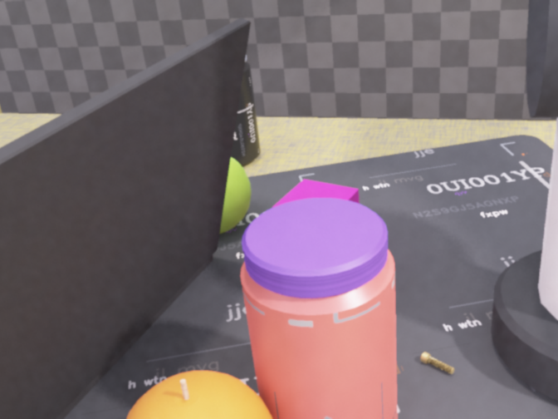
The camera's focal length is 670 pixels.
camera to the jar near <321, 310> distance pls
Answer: 28.4 cm.
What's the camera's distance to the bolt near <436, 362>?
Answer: 39.6 cm.
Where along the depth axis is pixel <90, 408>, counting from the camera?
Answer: 39.8 cm.
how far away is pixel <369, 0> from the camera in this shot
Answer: 86.7 cm.
